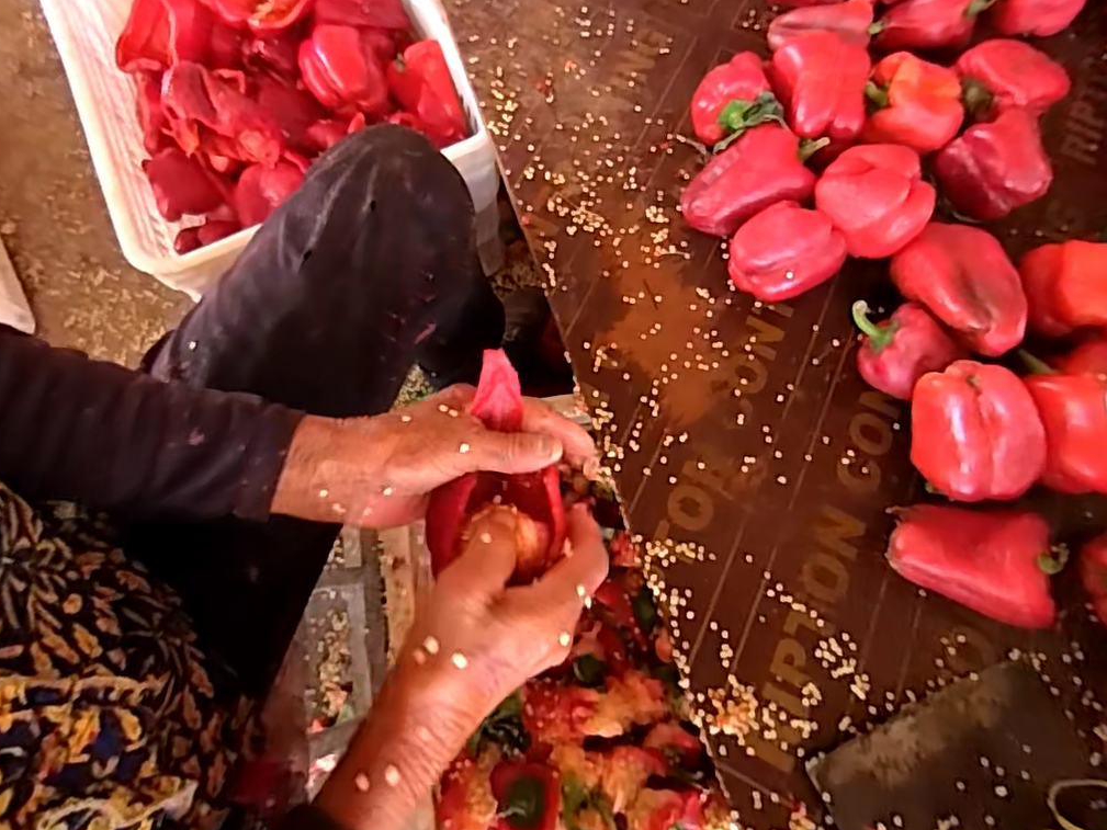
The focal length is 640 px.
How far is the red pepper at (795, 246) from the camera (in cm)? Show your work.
Opposite edges: (728, 252), (848, 252)
Actual size ~ 8.8 cm
Size in the image = 848 - 728 = 120 px
Distance = focal length * actual size / size in the image = 640 * 8.8 / 120 = 46.9 cm
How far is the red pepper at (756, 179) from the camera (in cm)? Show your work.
Opposite edges: (681, 212), (799, 154)
Actual size ~ 10.2 cm
Size in the image = sqrt((799 - 681)**2 + (212 - 154)**2) = 131 px
Distance = focal length * actual size / size in the image = 640 * 10.2 / 131 = 49.8 cm
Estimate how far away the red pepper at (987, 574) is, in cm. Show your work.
Opposite edges: (888, 539), (1061, 568)
Actual size ~ 11.0 cm
Size in the image = sqrt((1061 - 888)**2 + (568 - 539)**2) = 175 px
Distance = focal length * actual size / size in the image = 640 * 11.0 / 175 = 40.2 cm
